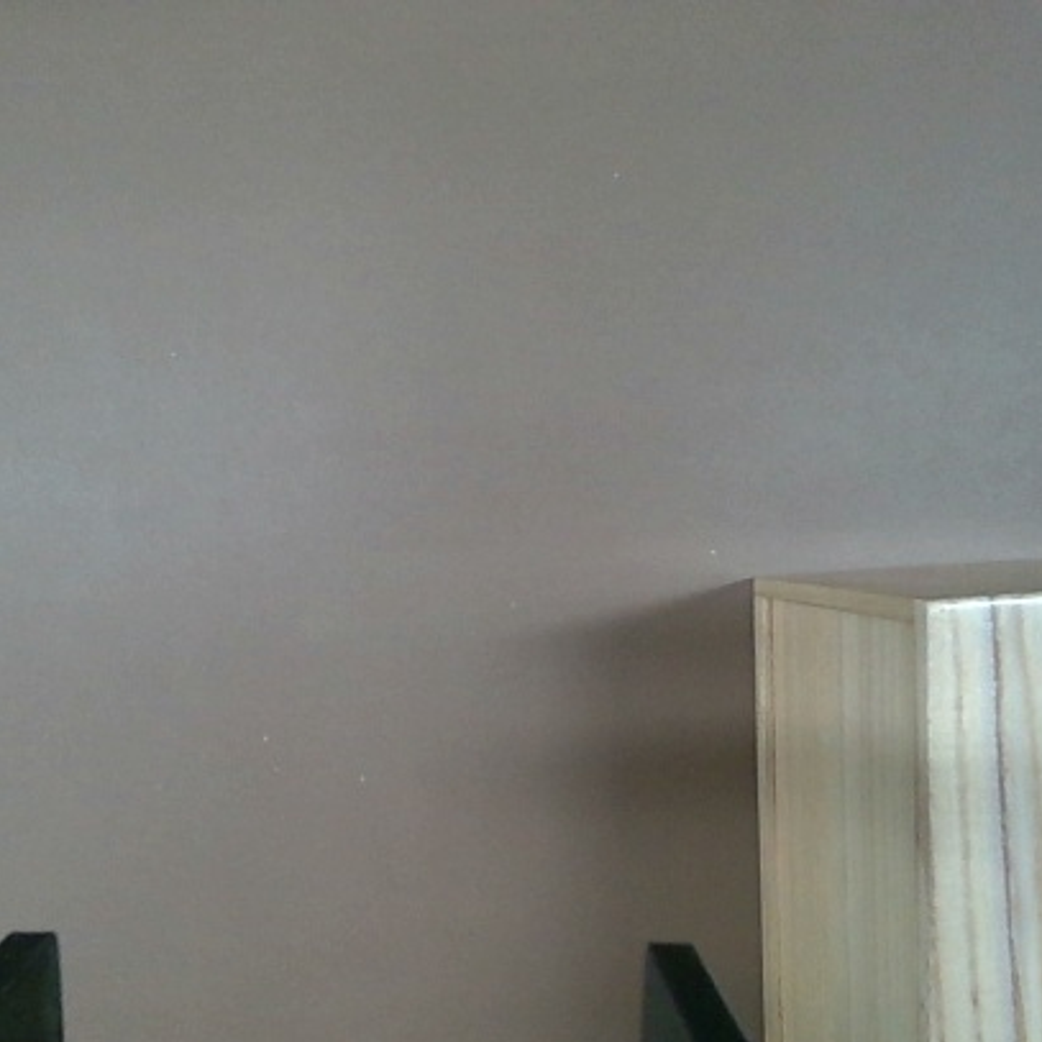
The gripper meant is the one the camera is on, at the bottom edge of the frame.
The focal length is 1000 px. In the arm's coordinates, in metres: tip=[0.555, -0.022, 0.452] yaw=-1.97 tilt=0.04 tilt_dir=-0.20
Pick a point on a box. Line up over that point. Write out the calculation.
Box: pixel (1022, 874)
Where the gripper would land: (406, 690)
Gap right in the picture: about 0.263 m
Gap up in the picture: about -0.060 m
Picture right, in the arm's axes = (cos(yaw), sin(yaw)) = (cos(-1.97), sin(-1.97)) = (-0.389, -0.921)
Picture up, in the arm's axes = (-sin(yaw), cos(yaw)) = (0.921, -0.389)
Move = gap right * picture right + gap up * picture up = 0.263 * (-0.389, -0.921) + (-0.060) * (0.921, -0.389) = (-0.158, -0.219) m
New position = tip + move = (0.555, -0.022) + (-0.158, -0.219) = (0.397, -0.241) m
Length of the move = sqrt((-0.158)^2 + (-0.219)^2) = 0.270 m
Already lined up (within 0.02 m)? 0.270 >= 0.02, so no
